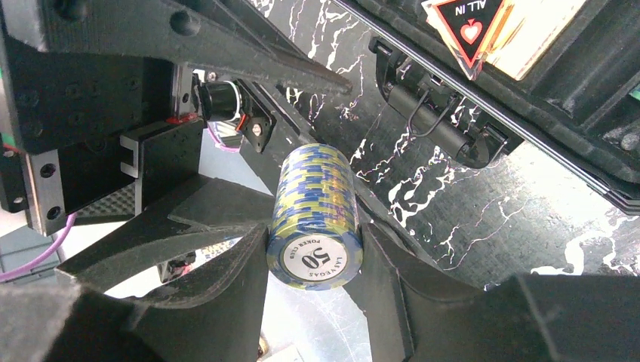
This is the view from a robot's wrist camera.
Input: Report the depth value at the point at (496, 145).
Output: About 245 millimetres
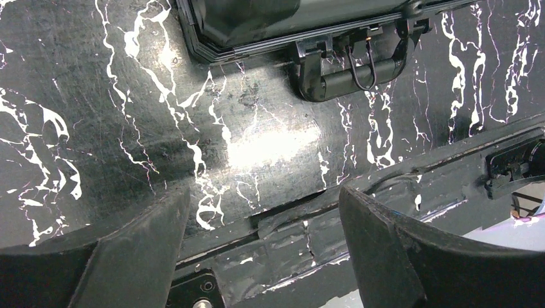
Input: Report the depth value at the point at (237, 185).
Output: About 283 millimetres
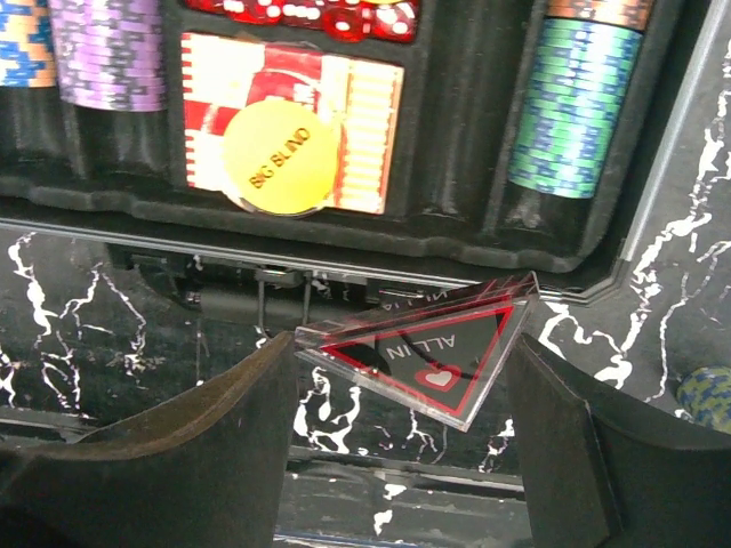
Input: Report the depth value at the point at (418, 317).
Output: About 140 millimetres
